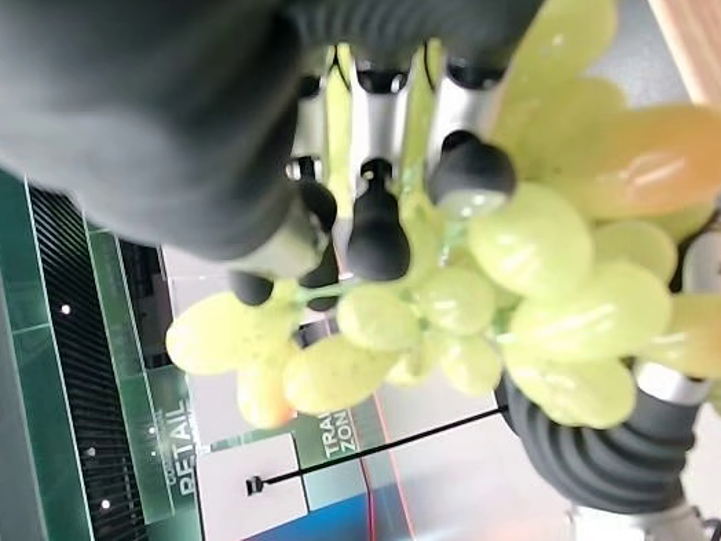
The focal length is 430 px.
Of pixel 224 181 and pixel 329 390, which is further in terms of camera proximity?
pixel 329 390

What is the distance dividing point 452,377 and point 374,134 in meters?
0.086

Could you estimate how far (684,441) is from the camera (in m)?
0.198

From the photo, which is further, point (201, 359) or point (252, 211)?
point (201, 359)

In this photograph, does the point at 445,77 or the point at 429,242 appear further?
the point at 429,242

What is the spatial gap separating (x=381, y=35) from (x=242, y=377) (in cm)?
11.5

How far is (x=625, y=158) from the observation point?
0.387 ft

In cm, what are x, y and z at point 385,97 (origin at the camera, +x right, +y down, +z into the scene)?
(0.5, -3.9, 10.1)

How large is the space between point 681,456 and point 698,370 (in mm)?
82

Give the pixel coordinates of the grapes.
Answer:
(540, 280)

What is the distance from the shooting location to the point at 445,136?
9.8 centimetres

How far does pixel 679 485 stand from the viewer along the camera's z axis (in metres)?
0.216

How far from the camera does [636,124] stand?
11.9 centimetres

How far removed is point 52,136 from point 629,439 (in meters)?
0.233

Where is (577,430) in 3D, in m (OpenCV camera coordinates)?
(0.100, 0.075, 0.213)

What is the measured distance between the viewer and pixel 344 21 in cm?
6.5

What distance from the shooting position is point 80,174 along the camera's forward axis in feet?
0.187

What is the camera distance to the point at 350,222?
0.145 m
